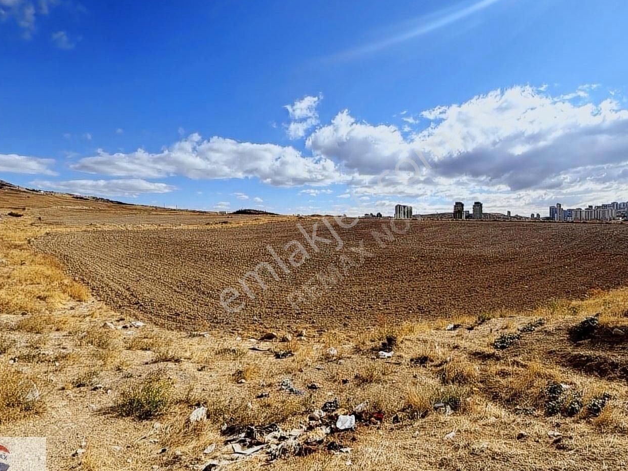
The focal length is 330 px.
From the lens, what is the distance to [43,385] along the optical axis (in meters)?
6.11

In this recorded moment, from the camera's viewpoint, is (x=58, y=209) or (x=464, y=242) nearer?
(x=464, y=242)

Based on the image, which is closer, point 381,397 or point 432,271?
point 381,397

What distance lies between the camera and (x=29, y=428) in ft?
16.0

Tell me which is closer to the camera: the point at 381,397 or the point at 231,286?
the point at 381,397

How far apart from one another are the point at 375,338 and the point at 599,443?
6.52m

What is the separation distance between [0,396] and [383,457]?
5426mm

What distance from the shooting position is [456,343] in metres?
8.61

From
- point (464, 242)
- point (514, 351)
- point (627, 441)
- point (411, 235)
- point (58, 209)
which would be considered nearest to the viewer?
point (627, 441)

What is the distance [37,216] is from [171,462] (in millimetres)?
77107

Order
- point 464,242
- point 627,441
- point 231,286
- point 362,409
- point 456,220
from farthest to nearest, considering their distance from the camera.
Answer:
point 456,220 > point 464,242 > point 231,286 > point 362,409 > point 627,441

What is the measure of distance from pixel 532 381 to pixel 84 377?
8116 millimetres

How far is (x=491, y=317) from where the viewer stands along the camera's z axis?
1097cm

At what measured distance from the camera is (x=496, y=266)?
22627 mm

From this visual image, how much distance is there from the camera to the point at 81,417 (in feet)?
17.4

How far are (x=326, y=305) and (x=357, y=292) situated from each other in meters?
2.85

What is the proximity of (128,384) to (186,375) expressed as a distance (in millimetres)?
1041

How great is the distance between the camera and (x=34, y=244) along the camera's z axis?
3119 cm

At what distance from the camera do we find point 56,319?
1062 centimetres

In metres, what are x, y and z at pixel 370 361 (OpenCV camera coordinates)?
(1.42, 3.06, 7.99)

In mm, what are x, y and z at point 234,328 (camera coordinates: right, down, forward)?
(-2685, 3270, 11956)

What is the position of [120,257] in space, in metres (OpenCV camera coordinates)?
(-14.69, 1.77, 27.26)

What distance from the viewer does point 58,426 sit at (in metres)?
4.99
